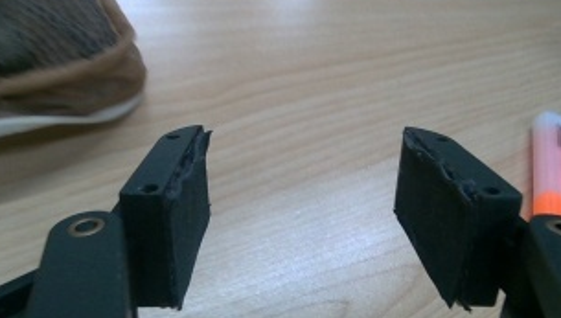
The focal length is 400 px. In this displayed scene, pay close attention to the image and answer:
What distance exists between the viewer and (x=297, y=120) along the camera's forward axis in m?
0.215

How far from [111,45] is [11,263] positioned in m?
0.088

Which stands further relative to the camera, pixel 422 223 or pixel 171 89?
pixel 171 89

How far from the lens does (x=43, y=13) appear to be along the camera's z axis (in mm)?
152

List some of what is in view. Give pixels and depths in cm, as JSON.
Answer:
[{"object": "marker", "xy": [560, 168], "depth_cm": 21.3}]

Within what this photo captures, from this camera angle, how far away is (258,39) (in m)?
0.258

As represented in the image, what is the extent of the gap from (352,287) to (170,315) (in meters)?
0.070

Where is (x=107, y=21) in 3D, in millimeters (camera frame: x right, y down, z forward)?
(-72, -57, 165)

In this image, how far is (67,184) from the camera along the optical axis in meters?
0.159

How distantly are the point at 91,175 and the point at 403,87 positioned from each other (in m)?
0.191

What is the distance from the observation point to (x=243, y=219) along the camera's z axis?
168 millimetres

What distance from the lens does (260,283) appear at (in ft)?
0.497

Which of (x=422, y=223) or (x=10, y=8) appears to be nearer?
(x=422, y=223)

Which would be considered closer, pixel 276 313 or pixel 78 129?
pixel 276 313

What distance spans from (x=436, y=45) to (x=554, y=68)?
0.106 m

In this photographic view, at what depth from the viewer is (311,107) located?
0.225 metres

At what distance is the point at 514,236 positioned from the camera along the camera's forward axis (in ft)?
0.250

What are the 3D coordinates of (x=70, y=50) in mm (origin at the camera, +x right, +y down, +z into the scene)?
(-79, -41, 149)
